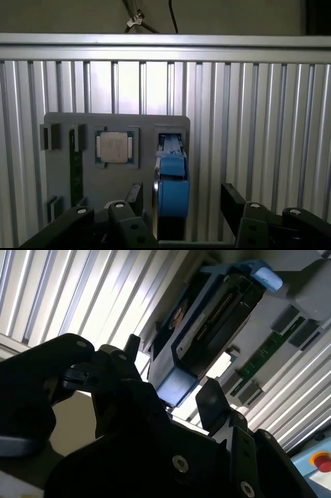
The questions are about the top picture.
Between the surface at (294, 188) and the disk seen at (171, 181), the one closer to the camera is the disk seen at (171, 181).
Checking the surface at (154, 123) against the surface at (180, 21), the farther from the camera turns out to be the surface at (180, 21).
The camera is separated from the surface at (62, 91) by 29 cm.
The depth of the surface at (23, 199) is 30 cm.
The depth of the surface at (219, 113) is 29 cm.
